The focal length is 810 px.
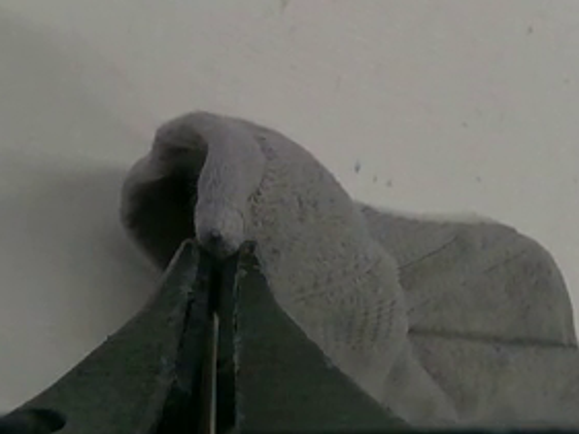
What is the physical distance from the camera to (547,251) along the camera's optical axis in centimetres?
40.6

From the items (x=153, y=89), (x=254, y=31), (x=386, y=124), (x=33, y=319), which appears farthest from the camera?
(x=386, y=124)

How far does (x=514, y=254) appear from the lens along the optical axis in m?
0.390

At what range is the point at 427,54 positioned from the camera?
39.4cm

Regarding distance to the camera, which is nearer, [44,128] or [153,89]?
[44,128]

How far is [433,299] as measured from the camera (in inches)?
14.36

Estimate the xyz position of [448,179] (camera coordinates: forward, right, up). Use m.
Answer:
(0.393, 0.077, 0.019)

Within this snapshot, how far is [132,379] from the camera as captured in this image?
8.6 centimetres

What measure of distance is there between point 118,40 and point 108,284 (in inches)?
3.92

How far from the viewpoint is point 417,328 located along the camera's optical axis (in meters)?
0.359

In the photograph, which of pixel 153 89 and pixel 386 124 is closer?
pixel 153 89

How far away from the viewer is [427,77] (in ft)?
1.290

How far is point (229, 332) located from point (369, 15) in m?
0.306

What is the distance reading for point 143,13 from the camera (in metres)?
0.331

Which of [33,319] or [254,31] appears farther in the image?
[254,31]

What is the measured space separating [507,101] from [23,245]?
0.250 metres

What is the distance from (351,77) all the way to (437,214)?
3.08 inches

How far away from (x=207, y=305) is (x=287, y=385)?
30 millimetres

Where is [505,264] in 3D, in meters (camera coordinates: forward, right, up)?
(0.386, 0.102, -0.021)

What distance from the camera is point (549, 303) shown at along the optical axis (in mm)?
397

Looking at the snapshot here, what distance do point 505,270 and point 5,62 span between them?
0.794 feet

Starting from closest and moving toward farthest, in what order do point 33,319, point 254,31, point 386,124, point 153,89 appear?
point 33,319 < point 153,89 < point 254,31 < point 386,124

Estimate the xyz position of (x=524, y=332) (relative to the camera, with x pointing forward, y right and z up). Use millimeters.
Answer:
(390, 110, -53)
